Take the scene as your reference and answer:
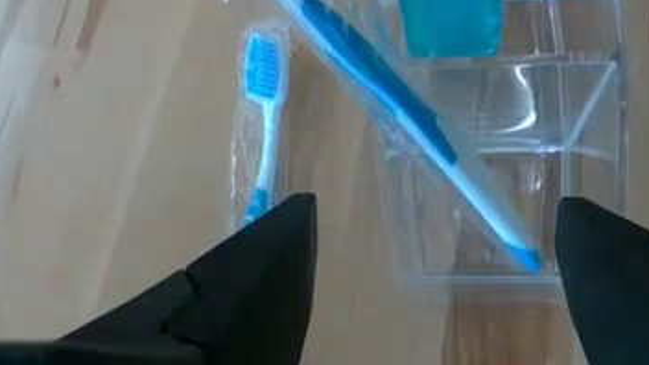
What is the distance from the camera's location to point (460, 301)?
215 millimetres

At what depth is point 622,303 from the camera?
81 mm

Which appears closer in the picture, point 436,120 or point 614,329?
point 614,329

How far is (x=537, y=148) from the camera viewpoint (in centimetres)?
22.3

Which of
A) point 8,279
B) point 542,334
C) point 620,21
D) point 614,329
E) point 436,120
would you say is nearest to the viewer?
point 614,329

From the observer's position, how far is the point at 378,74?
0.507 feet

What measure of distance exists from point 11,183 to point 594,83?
9.76 inches

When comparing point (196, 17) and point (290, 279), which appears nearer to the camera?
point (290, 279)

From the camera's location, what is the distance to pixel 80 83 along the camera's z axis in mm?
278

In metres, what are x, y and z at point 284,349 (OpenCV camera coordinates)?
(-0.005, 0.024, 0.089)

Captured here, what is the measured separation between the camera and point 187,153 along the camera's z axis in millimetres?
256

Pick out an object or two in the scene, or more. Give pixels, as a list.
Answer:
- wrapped blue toothbrush (343, 52)

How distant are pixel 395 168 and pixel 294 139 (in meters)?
0.044

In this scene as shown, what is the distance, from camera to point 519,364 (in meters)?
0.205

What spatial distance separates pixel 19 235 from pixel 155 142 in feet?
0.220

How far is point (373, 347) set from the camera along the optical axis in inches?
8.57

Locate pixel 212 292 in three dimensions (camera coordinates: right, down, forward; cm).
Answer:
(-1.3, 1.2, 7.2)

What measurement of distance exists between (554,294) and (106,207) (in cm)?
18.0
